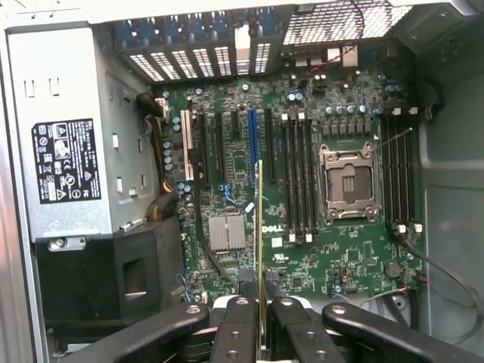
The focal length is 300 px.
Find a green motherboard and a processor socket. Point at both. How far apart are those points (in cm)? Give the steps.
Green motherboard: pixel (327, 128), depth: about 36.7 cm
Processor socket: pixel (349, 174), depth: about 37.2 cm
Gap in the image plane: about 6.4 cm
Depth gap = 37.2 - 36.7 = 0.5 cm
Distance = sqrt(gap in the image plane^2 + depth gap^2) = sqrt(6.4^2 + 0.5^2) = 6.4 cm
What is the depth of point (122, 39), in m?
0.261
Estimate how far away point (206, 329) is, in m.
0.096
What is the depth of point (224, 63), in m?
0.320
